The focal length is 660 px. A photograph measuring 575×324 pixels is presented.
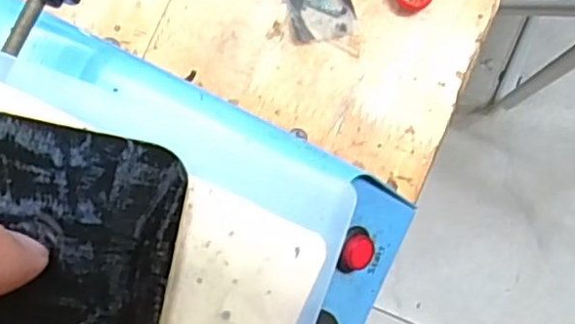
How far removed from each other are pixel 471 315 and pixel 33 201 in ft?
3.207

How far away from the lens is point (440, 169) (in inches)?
39.85

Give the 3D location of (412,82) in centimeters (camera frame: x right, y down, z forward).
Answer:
(5.7, -3.7, 30.5)

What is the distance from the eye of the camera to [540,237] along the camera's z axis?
104.8cm

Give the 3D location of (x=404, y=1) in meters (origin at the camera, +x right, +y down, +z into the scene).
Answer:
(0.053, -0.072, 0.297)

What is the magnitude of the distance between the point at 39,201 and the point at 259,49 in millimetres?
162

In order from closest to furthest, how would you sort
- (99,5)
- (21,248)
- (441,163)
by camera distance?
(21,248) → (99,5) → (441,163)

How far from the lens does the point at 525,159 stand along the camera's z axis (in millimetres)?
1029

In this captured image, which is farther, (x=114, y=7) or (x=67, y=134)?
(x=114, y=7)

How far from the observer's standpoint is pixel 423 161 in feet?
1.003

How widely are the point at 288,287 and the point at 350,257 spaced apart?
0.076 meters

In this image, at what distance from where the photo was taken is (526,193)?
103.8cm

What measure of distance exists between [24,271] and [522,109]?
0.973m

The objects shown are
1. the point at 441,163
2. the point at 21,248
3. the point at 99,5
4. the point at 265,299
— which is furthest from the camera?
the point at 441,163

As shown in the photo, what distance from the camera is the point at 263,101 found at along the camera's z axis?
0.970 feet

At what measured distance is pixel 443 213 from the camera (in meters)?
1.023

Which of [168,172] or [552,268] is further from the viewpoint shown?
[552,268]

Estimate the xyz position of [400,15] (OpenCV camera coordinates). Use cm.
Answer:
(5.2, -6.8, 30.4)

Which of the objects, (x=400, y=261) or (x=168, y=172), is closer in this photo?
(x=168, y=172)

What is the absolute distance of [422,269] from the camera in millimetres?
1024

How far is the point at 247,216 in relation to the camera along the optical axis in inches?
6.32

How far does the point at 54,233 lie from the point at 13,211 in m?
0.011

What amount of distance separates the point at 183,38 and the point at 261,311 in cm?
16.4
